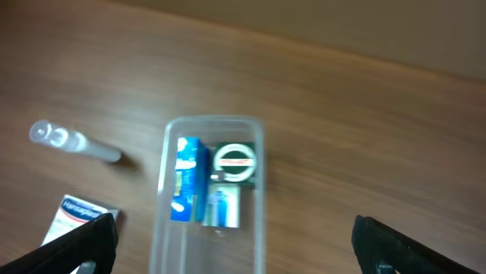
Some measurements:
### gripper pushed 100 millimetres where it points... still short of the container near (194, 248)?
yes

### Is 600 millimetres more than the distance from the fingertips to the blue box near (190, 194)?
yes

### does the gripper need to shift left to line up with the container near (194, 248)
yes

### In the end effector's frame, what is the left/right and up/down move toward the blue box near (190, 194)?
67 millimetres to the left; 132 millimetres down

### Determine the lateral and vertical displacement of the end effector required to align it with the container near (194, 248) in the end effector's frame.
73 millimetres to the left; 246 millimetres down

